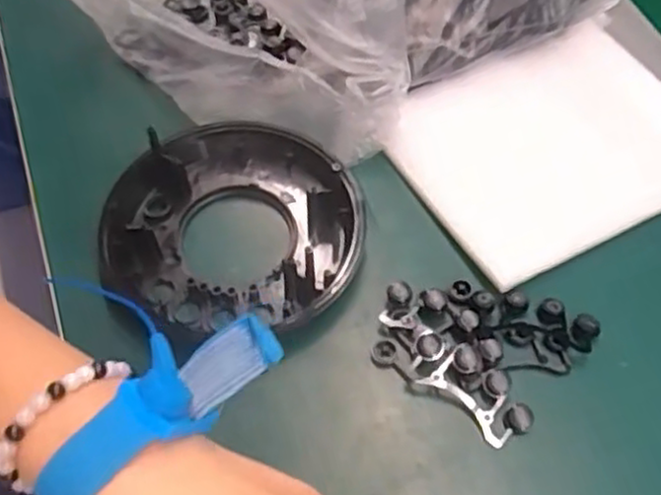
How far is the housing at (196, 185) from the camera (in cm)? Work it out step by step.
Edges: (98, 237), (363, 237)
Physical size ~ 13.8 cm
Size in pixels = 363 - 98 = 265 px
Focal length ~ 740 px
Depth = focal length * physical size / size in pixels = 740 * 13.8 / 265 = 38.5 cm
